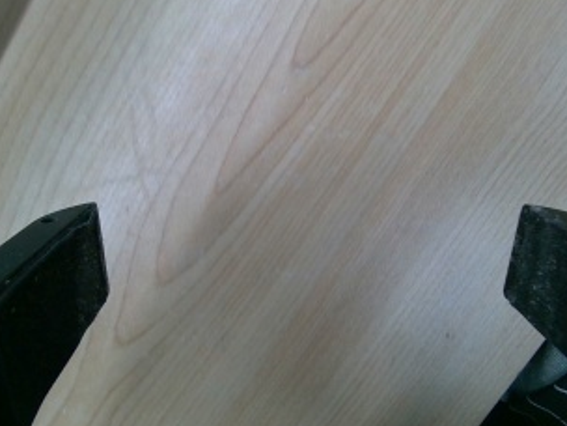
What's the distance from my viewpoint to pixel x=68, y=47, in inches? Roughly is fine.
Looks like 5 in.
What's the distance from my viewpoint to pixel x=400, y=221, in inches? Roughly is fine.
Looks like 6 in.
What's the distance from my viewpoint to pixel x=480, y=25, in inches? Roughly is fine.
Looks like 5 in.
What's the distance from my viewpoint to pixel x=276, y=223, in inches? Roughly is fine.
Looks like 6 in.
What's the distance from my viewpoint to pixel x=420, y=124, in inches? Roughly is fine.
Looks like 6 in.
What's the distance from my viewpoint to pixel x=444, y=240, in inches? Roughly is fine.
Looks like 6 in.
